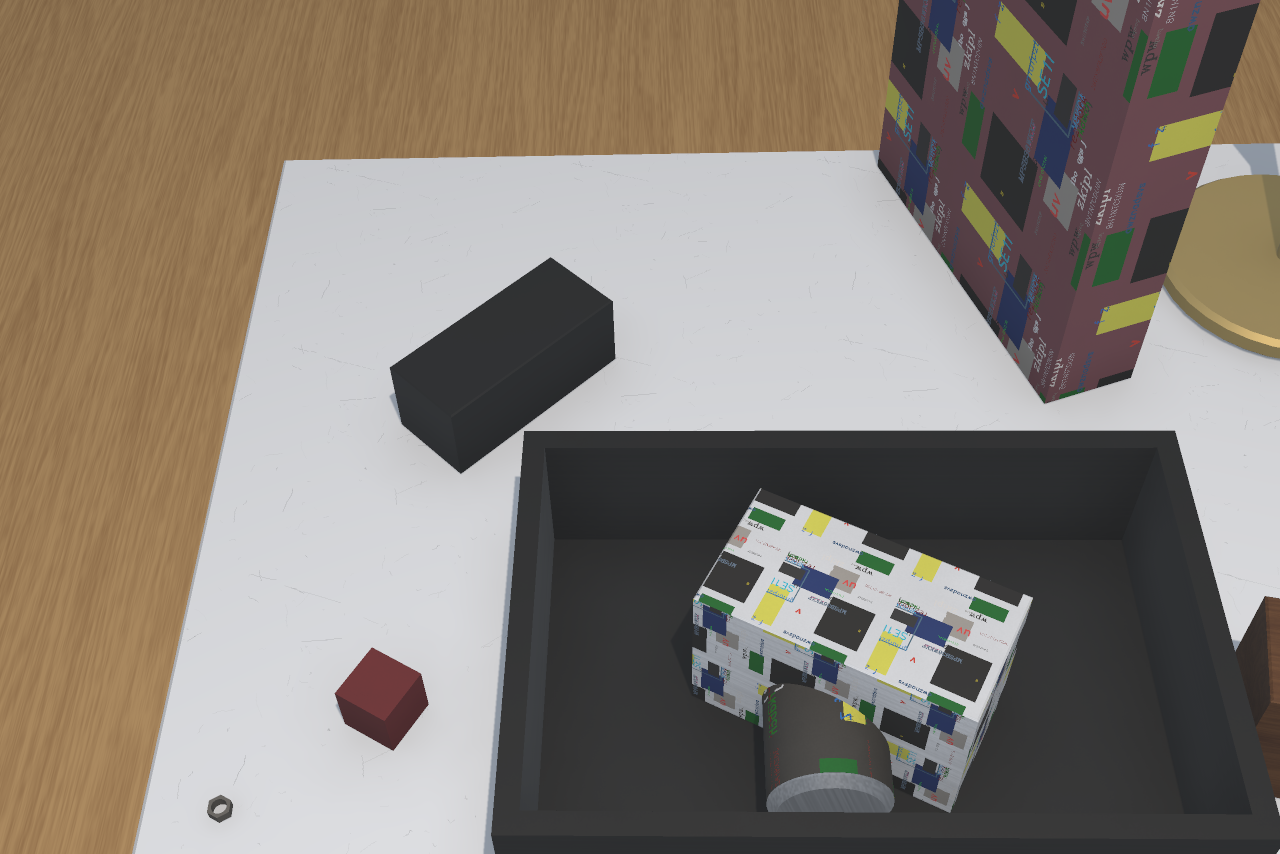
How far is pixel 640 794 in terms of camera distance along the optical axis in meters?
0.67

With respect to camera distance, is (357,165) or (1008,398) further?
(357,165)

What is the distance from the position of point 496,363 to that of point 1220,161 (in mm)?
474

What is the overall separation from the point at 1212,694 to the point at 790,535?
0.18 metres

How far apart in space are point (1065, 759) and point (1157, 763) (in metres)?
0.04

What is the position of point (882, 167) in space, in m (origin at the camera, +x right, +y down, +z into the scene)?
(0.147, -0.158, 0.930)

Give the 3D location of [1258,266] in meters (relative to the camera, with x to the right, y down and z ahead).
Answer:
(0.346, -0.090, 0.857)

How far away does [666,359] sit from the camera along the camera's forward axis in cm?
83.9

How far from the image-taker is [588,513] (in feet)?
2.44

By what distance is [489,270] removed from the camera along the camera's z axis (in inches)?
34.89

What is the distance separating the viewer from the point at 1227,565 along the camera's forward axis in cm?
74.6

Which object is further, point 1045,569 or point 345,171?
point 345,171

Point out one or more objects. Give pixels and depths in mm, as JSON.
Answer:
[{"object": "box", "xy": [504, 363], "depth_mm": 777}, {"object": "block", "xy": [382, 698], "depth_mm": 676}]

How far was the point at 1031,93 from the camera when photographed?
0.74 meters

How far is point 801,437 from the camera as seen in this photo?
70.5 centimetres

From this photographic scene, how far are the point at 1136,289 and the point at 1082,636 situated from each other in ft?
0.58

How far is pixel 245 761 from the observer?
27.07 inches

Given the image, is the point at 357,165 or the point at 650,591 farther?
the point at 357,165
